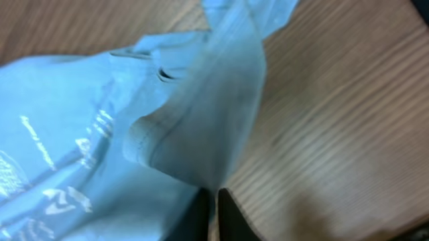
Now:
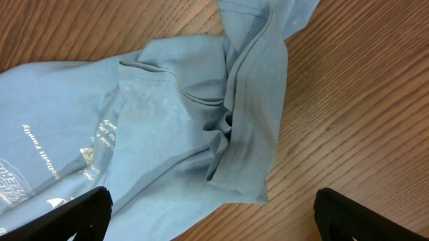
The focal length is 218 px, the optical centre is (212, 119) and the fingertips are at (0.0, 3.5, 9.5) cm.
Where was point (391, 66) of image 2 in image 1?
[364, 61]
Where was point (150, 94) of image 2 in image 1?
[139, 81]
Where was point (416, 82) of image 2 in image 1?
[387, 76]
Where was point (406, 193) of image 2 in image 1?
[382, 180]
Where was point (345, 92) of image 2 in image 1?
[324, 85]
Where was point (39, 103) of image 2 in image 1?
[38, 95]
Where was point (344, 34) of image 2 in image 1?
[322, 32]
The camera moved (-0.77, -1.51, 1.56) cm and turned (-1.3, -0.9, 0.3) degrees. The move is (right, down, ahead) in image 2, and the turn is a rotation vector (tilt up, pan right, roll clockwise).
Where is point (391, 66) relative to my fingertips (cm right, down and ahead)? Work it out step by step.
Same point in image 1: (364, 61)
Lens distortion: small
Corrected for the turn = (364, 61) rotated by (1.3, 0.9, -0.3) degrees = (370, 54)
Disparity in x = 370 - 391 = -21 px
Pixels from centre = 370 - 212 = 158 px
Depth = (focal length × move right - pixels from centre × move ahead) / disparity = (218 × (-0.77) - 158 × 1.56) / (-21) = (-167.86 - 246.48) / (-21) = -414.34 / (-21) = 19.7 cm
Right of the camera ≈ 16.4 cm
Down from the camera ≈ -4.9 cm
Offset = (right, down, depth) - fingertips = (16.4, -4.9, 19.7) - (0.0, 3.5, 9.5) = (16.4, -8.4, 10.2) cm
Would the fingertips close on that exact spot? no
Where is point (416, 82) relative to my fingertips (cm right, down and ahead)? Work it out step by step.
Same point in image 1: (387, 76)
Lens distortion: small
Corrected for the turn = (387, 76) rotated by (1.3, 0.9, -0.3) degrees = (393, 69)
Disparity in x = 393 - 416 = -23 px
Pixels from centre = 393 - 212 = 181 px
Depth = (focal length × move right - pixels from centre × move ahead) / disparity = (218 × (-0.77) - 181 × 1.56) / (-23) = (-167.86 - 282.36) / (-23) = -450.22 / (-23) = 19.6 cm
Right of the camera ≈ 18.6 cm
Down from the camera ≈ -3.4 cm
Offset = (right, down, depth) - fingertips = (18.6, -3.4, 19.6) - (0.0, 3.5, 9.5) = (18.6, -6.9, 10.1) cm
Would the fingertips close on that exact spot? no
